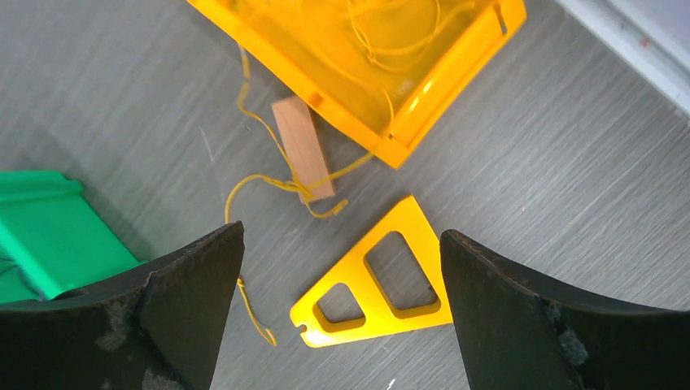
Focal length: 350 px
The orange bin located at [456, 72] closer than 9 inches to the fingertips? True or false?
True
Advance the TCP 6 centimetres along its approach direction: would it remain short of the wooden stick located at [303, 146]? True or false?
True
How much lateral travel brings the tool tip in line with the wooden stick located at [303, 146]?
Left by 29 millimetres
